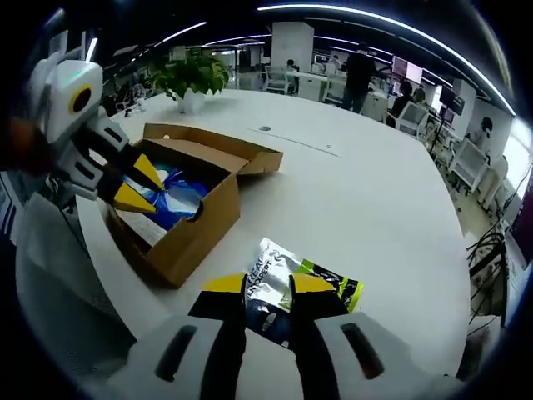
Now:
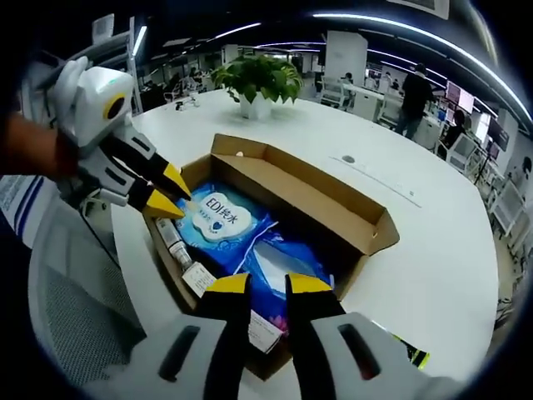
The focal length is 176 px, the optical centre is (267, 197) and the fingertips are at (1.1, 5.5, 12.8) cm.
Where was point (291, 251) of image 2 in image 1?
[189, 186]
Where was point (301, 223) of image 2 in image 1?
[202, 172]
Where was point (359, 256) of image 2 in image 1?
[230, 176]
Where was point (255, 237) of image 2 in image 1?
[165, 182]
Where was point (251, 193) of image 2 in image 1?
[172, 160]
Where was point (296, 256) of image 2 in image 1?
[191, 189]
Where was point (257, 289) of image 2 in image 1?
[161, 211]
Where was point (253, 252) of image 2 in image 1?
[163, 192]
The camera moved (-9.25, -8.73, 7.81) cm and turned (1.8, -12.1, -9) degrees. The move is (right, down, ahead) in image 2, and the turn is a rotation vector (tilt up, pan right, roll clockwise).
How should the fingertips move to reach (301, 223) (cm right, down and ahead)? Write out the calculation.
In image 1: (202, 172)
Lens distortion: too large to triangulate
Depth by eye ≈ 20.8 cm
Right of the camera ≈ 4.2 cm
Down from the camera ≈ 3.2 cm
Offset = (right, down, depth) − fingertips = (4.2, 3.2, 20.8) − (1.1, 5.5, 12.8) = (3.1, -2.3, 8.0) cm
Between the fingers? no
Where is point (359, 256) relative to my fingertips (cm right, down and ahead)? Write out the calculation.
In image 1: (230, 176)
Lens distortion: too large to triangulate
Depth by eye ≈ 15.9 cm
Right of the camera ≈ 9.7 cm
Down from the camera ≈ 6.2 cm
Offset = (right, down, depth) − fingertips = (9.7, 6.2, 15.9) − (1.1, 5.5, 12.8) = (8.6, 0.7, 3.1) cm
Between the fingers? no
